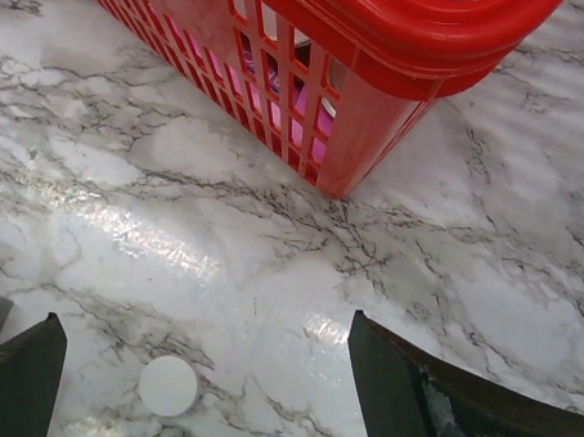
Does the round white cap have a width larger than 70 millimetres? No
